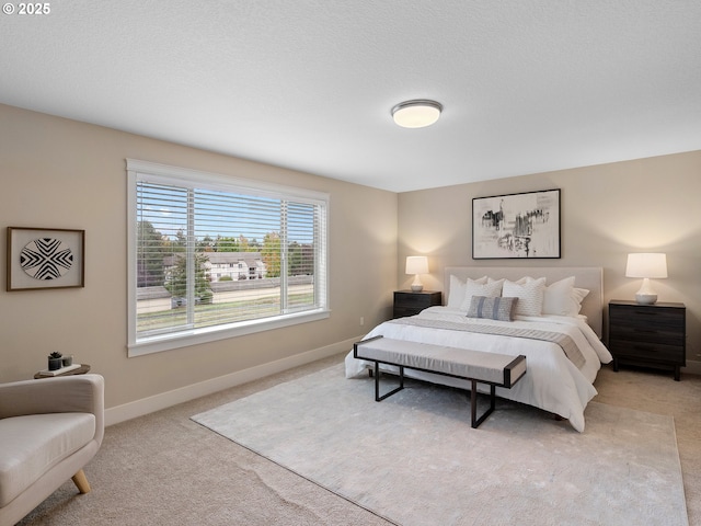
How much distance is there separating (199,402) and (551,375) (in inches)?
119

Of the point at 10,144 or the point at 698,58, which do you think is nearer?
the point at 698,58

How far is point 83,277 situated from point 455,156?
3.68 meters

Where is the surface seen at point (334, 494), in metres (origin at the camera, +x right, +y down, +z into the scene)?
(-0.09, 1.29, 2.06)

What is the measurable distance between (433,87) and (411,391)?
267cm

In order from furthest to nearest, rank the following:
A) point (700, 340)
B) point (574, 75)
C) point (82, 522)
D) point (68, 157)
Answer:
point (700, 340) > point (68, 157) > point (574, 75) > point (82, 522)

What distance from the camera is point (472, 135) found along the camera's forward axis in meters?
3.38

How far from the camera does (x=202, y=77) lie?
225cm

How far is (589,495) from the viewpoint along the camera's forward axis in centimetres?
200

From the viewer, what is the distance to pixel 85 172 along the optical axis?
115 inches

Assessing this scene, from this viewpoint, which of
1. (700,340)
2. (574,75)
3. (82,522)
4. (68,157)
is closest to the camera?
(82,522)

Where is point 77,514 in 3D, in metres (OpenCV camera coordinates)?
(-1.43, 1.31, 1.94)

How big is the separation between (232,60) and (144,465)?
2545 millimetres

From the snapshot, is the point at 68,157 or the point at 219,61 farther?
the point at 68,157

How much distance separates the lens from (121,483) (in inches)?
86.1

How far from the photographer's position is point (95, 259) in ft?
9.73

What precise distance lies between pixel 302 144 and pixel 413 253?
315 centimetres

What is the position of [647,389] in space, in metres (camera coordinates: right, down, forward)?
(2.87, 1.22, 3.57)

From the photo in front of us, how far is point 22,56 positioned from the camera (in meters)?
1.99

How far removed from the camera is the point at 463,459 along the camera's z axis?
238 cm

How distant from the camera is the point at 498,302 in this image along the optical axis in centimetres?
411

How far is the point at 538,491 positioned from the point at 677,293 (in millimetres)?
3470

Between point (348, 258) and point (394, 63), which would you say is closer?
point (394, 63)
